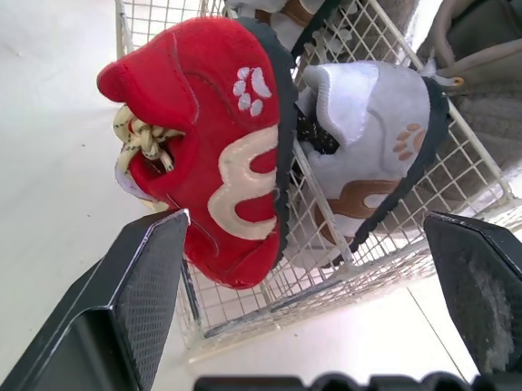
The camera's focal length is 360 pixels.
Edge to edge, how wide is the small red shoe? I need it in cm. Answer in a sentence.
The small red shoe is approximately 7.1 centimeters in width.

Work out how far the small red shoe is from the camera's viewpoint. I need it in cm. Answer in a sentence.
In camera coordinates, the small red shoe has a depth of 13.5 centimeters.

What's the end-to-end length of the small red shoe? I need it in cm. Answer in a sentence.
The object referred to as the small red shoe is roughly 11.0 centimeters long.

